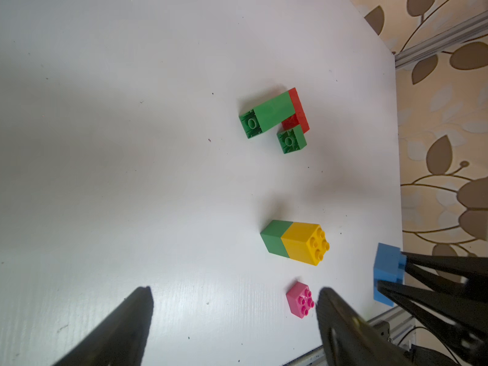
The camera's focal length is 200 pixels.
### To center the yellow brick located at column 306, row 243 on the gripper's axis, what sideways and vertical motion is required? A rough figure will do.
Right: 8 centimeters, down: 7 centimeters.

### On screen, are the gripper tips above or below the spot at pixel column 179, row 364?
Above.

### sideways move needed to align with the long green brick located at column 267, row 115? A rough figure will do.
Right: 4 centimeters.

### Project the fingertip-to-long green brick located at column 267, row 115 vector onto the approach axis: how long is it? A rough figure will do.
~21 centimeters.

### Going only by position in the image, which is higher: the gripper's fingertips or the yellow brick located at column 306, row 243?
The yellow brick located at column 306, row 243.

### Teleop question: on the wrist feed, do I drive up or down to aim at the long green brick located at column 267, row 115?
Up.

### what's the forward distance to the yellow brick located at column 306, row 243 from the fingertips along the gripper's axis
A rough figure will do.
~11 centimeters.

